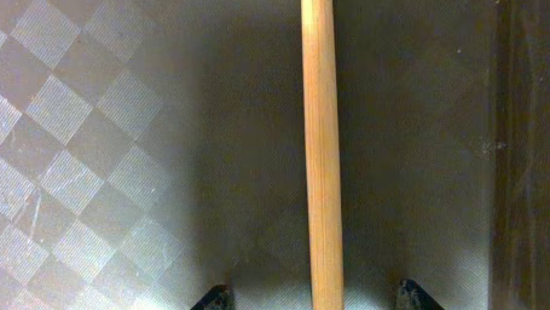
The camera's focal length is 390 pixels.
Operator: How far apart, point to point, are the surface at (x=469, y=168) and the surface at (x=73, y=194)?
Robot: Straight line: 96 mm.
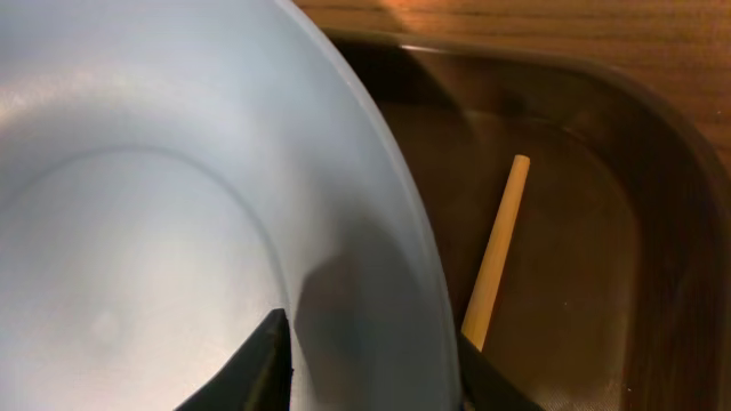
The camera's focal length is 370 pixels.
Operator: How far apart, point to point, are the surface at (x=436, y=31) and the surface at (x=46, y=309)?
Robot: Straight line: 157 mm.
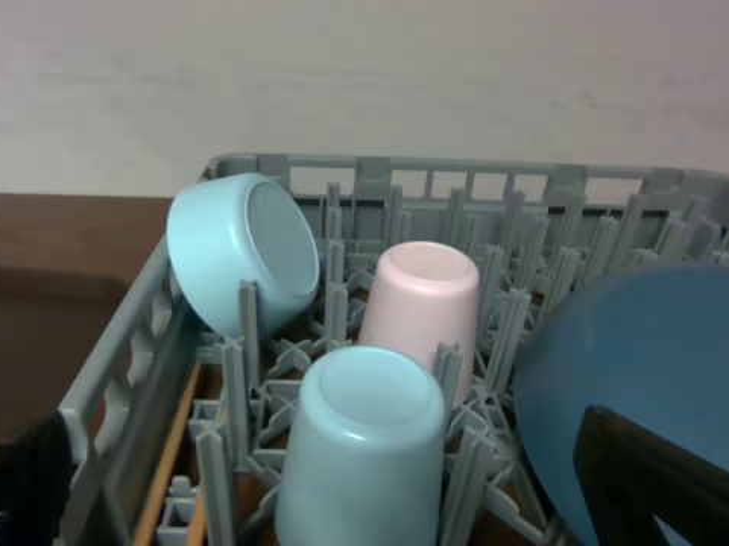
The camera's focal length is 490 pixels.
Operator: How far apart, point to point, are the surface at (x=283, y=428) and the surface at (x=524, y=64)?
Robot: Straight line: 478 mm.
